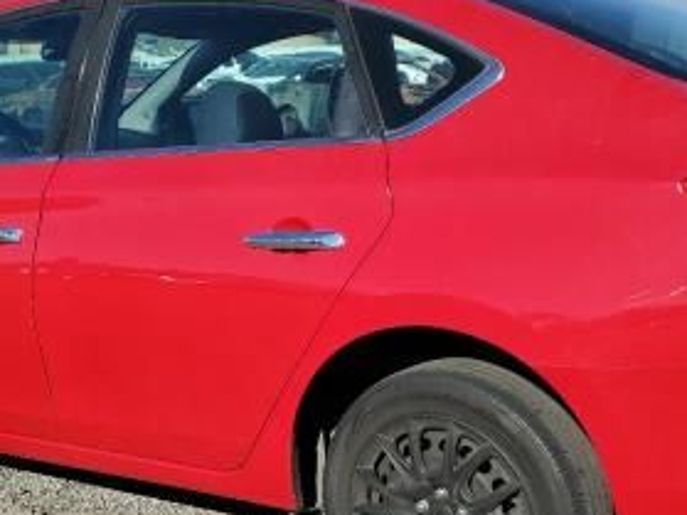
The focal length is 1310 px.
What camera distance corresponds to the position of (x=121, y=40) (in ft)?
12.3

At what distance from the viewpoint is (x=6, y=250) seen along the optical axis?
146 inches

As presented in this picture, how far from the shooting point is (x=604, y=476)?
9.46 ft

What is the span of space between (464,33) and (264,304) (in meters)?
0.81

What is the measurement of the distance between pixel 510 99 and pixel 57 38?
1.51 meters

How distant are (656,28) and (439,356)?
1.07 metres

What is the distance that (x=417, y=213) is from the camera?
3.03 m

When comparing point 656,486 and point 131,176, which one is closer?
point 656,486

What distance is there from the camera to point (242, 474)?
3.41 meters

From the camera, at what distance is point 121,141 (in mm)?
3644

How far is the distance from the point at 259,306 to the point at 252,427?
0.33 metres

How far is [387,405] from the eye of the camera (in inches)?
123

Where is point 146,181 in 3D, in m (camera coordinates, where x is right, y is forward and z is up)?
(-0.52, 3.49, 0.20)

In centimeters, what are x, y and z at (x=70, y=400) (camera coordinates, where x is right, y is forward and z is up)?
(-77, 366, -40)

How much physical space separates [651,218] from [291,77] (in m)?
1.13

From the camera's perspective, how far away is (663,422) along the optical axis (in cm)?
275

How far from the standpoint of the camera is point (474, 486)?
9.95 feet

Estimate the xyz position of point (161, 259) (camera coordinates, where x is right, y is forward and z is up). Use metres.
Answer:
(-0.47, 3.38, -0.01)

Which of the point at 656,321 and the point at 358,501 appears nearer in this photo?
the point at 656,321

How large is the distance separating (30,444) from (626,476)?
1845mm

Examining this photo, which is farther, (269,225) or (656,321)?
(269,225)
